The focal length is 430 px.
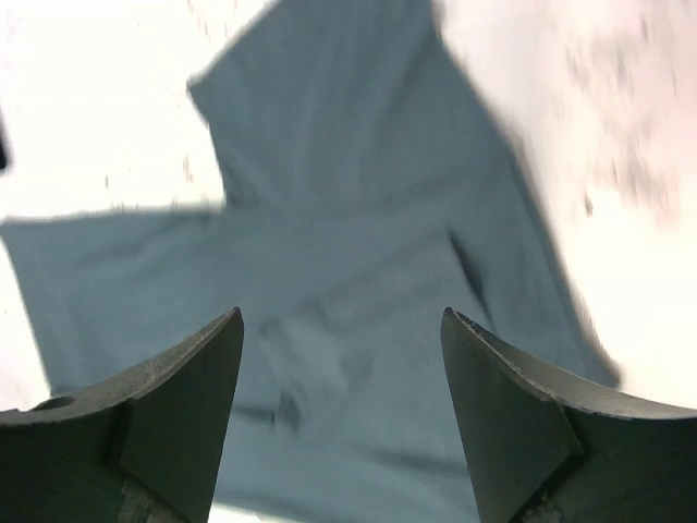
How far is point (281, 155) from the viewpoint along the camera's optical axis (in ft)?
1.10

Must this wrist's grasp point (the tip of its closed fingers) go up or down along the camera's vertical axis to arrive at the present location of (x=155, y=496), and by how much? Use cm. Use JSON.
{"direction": "down", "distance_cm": 2.4}

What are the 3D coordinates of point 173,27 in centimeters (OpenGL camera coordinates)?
(-14.3, 19.4, -34.8)

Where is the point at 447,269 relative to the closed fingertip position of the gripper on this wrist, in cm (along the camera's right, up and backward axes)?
(7.3, 1.6, -15.4)

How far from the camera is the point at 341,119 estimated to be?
1.007 ft

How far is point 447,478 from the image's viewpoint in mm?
347

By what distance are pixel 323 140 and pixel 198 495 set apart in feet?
0.85

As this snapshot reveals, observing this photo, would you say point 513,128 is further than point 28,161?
No

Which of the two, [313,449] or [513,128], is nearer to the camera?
[513,128]

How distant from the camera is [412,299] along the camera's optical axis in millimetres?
320

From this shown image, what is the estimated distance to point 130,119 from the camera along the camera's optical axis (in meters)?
0.39

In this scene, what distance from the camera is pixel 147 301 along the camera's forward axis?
447mm

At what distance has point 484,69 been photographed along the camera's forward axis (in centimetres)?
26.0

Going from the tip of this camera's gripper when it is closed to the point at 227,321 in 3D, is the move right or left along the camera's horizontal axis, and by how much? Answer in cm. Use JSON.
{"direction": "left", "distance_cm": 3.6}

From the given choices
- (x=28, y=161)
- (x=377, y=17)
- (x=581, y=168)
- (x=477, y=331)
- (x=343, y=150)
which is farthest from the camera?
(x=28, y=161)

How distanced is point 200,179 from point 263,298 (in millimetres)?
118

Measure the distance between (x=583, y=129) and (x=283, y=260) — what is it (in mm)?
235

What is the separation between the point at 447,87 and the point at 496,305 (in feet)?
0.49

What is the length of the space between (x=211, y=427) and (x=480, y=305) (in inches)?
8.93

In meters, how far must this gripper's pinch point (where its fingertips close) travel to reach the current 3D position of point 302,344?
0.23

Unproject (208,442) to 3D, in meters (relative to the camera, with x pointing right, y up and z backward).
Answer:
(-0.036, -0.048, -0.112)

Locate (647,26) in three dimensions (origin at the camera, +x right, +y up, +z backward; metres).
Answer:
(0.159, 0.125, -0.223)

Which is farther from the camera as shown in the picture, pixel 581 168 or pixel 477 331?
pixel 581 168

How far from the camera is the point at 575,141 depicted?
25.0cm

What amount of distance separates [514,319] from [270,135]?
0.23 meters

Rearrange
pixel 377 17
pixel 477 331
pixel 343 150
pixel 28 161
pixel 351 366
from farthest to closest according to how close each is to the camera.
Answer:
1. pixel 28 161
2. pixel 351 366
3. pixel 343 150
4. pixel 377 17
5. pixel 477 331

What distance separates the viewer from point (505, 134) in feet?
0.87
